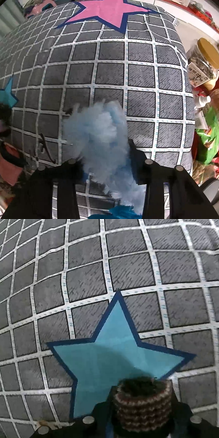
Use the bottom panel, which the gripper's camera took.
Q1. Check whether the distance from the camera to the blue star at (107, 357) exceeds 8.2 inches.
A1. nope

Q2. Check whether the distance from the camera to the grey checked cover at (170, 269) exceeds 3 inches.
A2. yep

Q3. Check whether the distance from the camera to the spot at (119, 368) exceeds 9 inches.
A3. nope

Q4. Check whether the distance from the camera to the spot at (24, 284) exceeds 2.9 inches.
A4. yep

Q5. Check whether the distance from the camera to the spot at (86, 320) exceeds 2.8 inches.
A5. yep

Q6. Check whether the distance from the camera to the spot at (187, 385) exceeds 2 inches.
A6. yep

